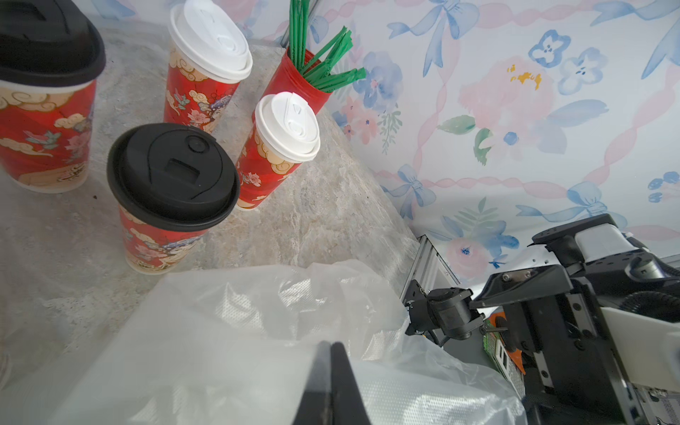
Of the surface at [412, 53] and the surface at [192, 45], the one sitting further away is the surface at [412, 53].
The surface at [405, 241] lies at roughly 68.8 centimeters from the camera.
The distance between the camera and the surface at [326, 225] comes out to 50.2 centimeters.
